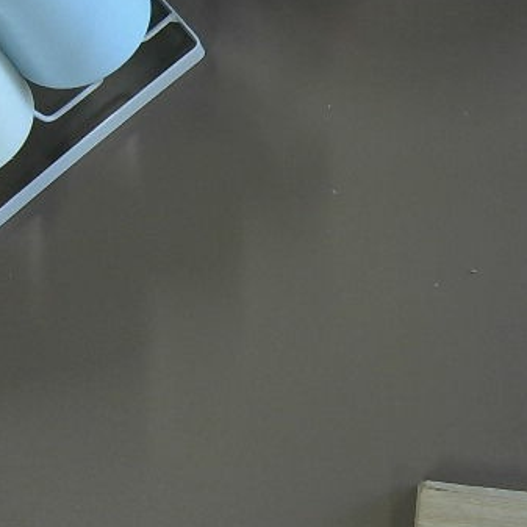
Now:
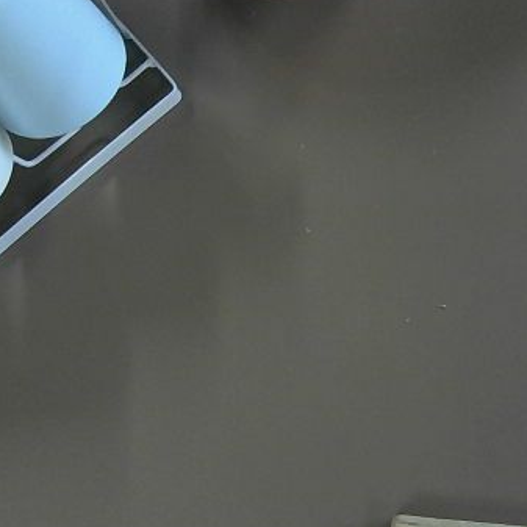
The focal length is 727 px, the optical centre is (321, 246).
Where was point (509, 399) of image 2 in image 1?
out of view
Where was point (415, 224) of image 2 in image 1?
[443, 187]
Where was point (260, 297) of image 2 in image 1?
[283, 260]
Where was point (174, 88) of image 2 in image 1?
[197, 44]
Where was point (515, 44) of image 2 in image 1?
out of view
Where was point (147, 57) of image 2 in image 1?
[170, 11]
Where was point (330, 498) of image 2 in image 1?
[353, 464]
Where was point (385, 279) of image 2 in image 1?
[412, 243]
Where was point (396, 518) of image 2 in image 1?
[422, 483]
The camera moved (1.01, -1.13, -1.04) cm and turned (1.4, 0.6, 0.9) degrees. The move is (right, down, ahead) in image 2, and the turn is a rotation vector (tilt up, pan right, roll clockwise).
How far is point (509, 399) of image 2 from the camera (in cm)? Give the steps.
Match in image 1: out of view, so can't triangulate
Depth ≈ 40.4 cm
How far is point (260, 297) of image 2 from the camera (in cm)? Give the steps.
Match in image 1: (283, 260)
Lens distortion: small
With the camera's turn undone = (283, 260) rotated by (-1.4, -0.6, -0.9) degrees = (276, 278)
Disparity in y = 278 - 297 = -19 px
Pixels from centre = 278 - 246 = 32 px
Depth = (focal length · move down - pixels from centre · move ahead) / disparity = (727 · (-1.13) - 32 · (-1.04)) / (-19) = (-821.51 - (-33.28)) / (-19) = -788.23 / (-19) = 41.5 cm
